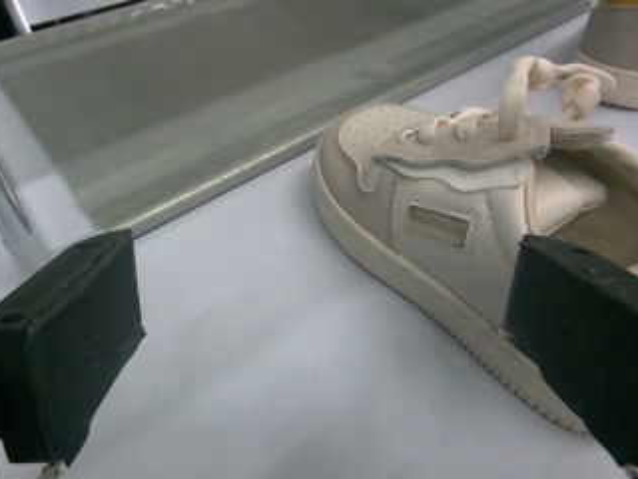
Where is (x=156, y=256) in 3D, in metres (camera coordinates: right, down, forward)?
(-0.072, 0.008, 0.187)

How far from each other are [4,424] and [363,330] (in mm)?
120

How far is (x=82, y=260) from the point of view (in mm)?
80

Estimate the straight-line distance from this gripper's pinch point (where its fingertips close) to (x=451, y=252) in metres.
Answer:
0.049

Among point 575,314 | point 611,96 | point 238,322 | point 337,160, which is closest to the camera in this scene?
point 575,314

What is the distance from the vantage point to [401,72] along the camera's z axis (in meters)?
0.300

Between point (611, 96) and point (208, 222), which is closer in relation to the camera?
point (208, 222)

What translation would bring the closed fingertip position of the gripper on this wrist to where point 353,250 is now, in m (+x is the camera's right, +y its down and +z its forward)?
(0.014, -0.003, 0.065)

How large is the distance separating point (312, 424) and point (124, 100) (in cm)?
24.1

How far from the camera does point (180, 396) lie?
0.143 meters

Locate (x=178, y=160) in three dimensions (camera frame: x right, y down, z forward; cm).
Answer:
(-7.7, -4.3, 23.1)

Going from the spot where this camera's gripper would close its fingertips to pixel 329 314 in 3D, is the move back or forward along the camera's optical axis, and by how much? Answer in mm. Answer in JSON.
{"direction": "forward", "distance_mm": 54}

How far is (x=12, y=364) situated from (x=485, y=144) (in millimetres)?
132

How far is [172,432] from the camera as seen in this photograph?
13.5 centimetres

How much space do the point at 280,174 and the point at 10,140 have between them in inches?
6.67

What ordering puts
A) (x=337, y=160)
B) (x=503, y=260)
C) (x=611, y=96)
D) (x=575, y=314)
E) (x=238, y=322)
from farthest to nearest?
(x=611, y=96) > (x=337, y=160) > (x=238, y=322) > (x=503, y=260) > (x=575, y=314)

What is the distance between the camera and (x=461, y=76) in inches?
11.97

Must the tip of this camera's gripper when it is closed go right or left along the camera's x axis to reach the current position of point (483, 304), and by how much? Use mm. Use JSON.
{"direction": "right", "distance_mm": 50}

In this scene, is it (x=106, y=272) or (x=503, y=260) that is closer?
(x=106, y=272)

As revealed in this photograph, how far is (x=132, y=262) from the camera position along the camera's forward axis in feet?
0.300

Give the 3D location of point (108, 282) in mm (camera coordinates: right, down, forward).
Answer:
(-41, 8, 81)

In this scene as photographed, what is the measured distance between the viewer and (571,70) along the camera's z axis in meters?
0.143

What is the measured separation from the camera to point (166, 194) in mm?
207

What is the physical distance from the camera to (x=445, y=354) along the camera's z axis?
0.157 m

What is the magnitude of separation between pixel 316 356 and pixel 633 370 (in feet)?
0.332

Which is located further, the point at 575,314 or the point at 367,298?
the point at 367,298

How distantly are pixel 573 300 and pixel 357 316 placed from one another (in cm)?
9.4
